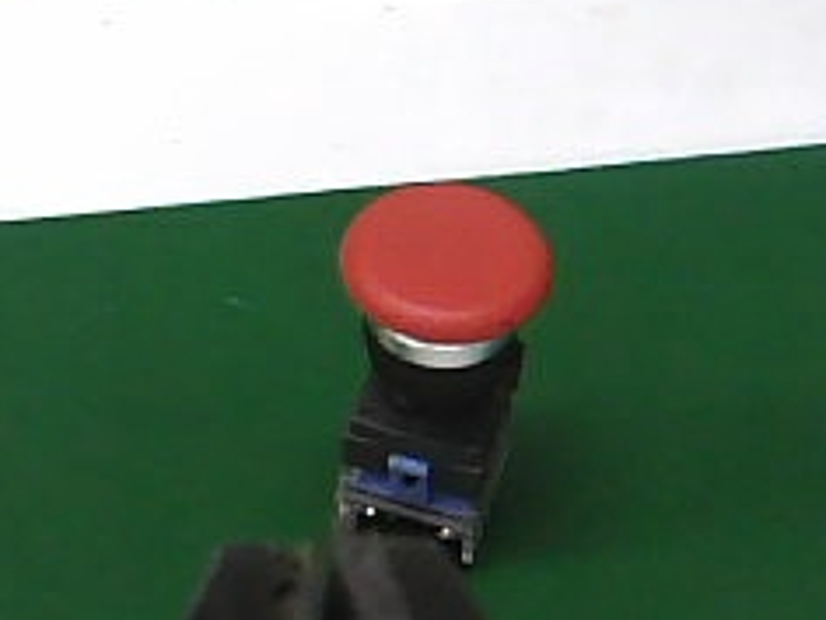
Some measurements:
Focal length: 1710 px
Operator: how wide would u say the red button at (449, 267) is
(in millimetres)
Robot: 37 mm
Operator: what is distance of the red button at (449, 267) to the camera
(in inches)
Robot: 12 in
